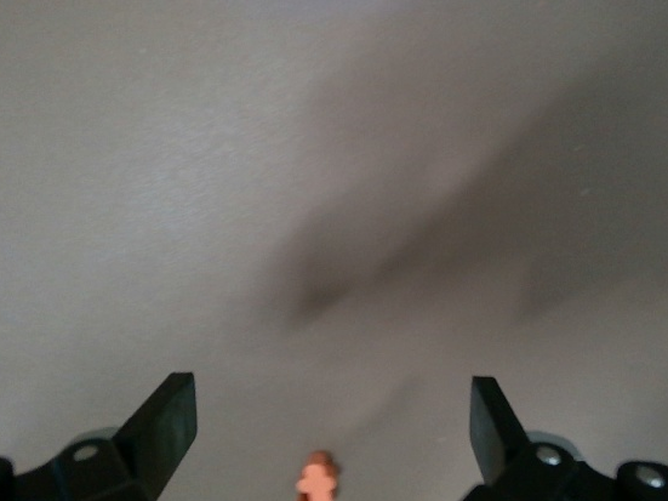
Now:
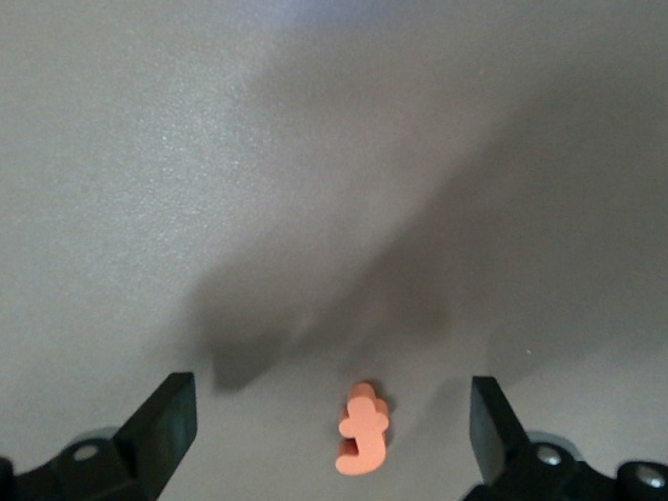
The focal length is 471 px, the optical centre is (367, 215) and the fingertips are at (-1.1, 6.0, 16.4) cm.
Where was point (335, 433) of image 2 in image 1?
[296, 486]
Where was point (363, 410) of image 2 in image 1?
[316, 474]
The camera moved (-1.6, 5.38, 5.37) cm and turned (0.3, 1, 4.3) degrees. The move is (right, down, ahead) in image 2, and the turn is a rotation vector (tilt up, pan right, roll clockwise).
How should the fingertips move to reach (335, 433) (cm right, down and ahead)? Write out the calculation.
Same point in image 1: (296, 486)
Lens distortion: small
With the camera's turn undone = (296, 486) rotated by (-0.3, -1, -4.3) degrees = (308, 495)
Shift in y = 495 - 433 = 62 px
Pixels from centre = 495 - 215 = 280 px
Depth = (focal length * move down - pixels from centre * move ahead) / shift = (471 * 5.38 - 280 * 5.37) / 62 = (2533.98 - 1503.6) / 62 = 1030.38 / 62 = 16.6 cm
Right of the camera = (x - centre x) * depth / focal length = (335 - 367) * 16.6 / 471 = -1.1 cm
Down from the camera = (y - centre y) * depth / focal length = (433 - 215) * 16.6 / 471 = 7.7 cm
From the fingertips = (right, down, depth) - fingertips = (-1.1, 7.7, 16.6) - (-1.1, 6.0, 16.4) = (0.0, 1.7, 0.2) cm
If I closed now, would that point be between the fingertips? maybe
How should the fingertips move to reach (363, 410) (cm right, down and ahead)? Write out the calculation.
Same point in image 1: (316, 474)
Lens distortion: small
With the camera's turn undone = (316, 474) rotated by (-0.3, -1, -4.3) degrees = (327, 481)
Shift in y = 481 - 410 = 71 px
Pixels from centre = 481 - 215 = 266 px
Depth = (focal length * move down - pixels from centre * move ahead) / shift = (471 * 5.38 - 266 * 5.37) / 71 = (2533.98 - 1428.42) / 71 = 1105.56 / 71 = 15.6 cm
Right of the camera = (x - centre x) * depth / focal length = (363 - 367) * 15.6 / 471 = -0.1 cm
Down from the camera = (y - centre y) * depth / focal length = (410 - 215) * 15.6 / 471 = 6.5 cm
From the fingertips = (right, down, depth) - fingertips = (-0.1, 6.5, 15.6) - (-1.1, 6.0, 16.4) = (1.0, 0.5, -0.8) cm
If I closed now, would that point be between the fingertips? yes
